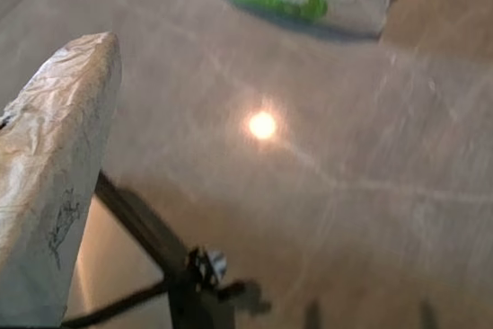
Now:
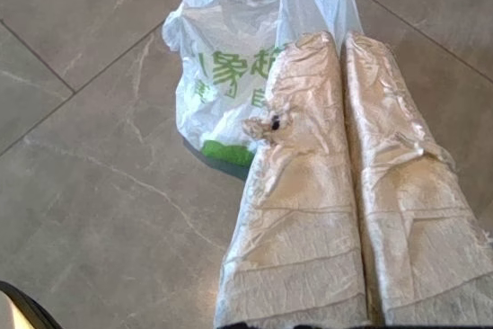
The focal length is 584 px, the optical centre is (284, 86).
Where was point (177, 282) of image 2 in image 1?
[206, 121]
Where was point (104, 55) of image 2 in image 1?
out of view
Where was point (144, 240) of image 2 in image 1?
[173, 81]
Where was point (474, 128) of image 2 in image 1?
out of view
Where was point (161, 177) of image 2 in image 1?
[187, 19]
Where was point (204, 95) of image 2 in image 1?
out of view
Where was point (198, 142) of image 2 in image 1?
out of view
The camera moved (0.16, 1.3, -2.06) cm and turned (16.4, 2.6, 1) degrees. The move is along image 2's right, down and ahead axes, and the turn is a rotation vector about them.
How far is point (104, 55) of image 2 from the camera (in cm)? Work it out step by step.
In image 1: out of view, so can't triangulate
Depth ≈ 84.7 cm
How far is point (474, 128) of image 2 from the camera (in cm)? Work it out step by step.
In image 1: out of view, so can't triangulate
Depth ≈ 79.0 cm
